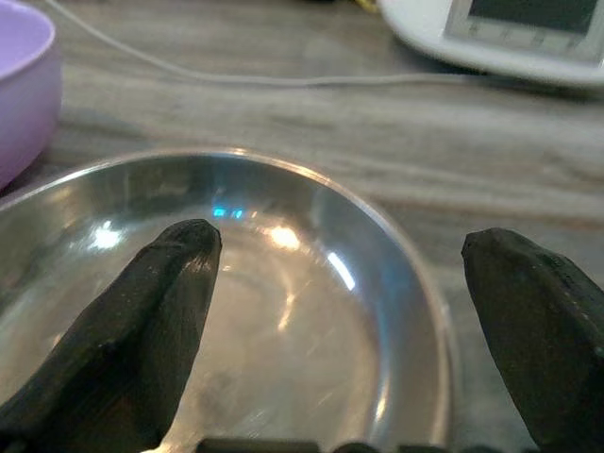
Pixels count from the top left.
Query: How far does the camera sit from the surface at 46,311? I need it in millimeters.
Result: Seen from the camera, the surface at 46,311 lies at a depth of 140 millimeters.
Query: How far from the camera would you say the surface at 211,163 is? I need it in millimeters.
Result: The surface at 211,163 has a depth from the camera of 168 millimeters.
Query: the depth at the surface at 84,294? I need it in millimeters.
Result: The camera depth at the surface at 84,294 is 146 millimeters.
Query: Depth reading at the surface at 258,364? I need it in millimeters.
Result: The camera depth at the surface at 258,364 is 132 millimeters.
